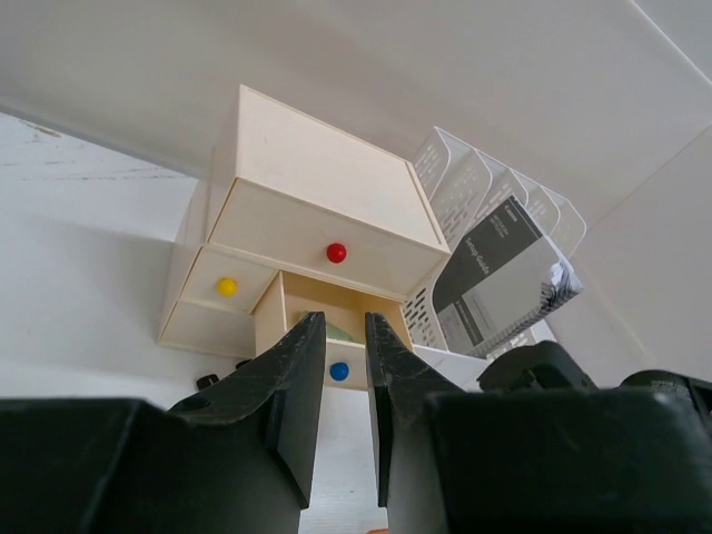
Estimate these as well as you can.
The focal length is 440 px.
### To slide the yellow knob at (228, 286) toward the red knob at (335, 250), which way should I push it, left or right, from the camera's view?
Right

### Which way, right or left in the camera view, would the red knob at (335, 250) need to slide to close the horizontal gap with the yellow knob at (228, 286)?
Left

